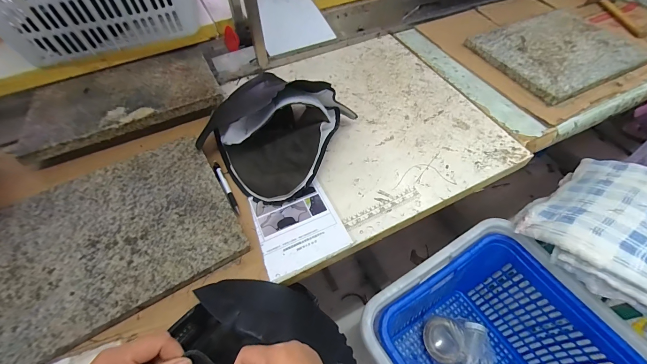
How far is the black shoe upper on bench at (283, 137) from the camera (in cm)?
58.5
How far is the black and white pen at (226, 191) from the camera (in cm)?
56.4
